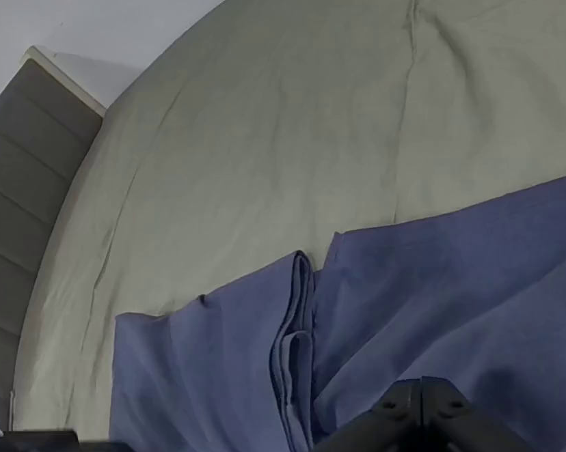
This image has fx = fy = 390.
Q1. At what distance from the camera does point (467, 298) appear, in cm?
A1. 16.6 cm

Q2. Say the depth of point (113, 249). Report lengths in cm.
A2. 55.4 cm

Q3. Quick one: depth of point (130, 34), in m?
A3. 1.115 m

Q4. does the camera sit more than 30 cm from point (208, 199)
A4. yes

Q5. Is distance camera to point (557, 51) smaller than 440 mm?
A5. yes

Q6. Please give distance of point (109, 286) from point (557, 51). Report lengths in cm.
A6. 56.3 cm

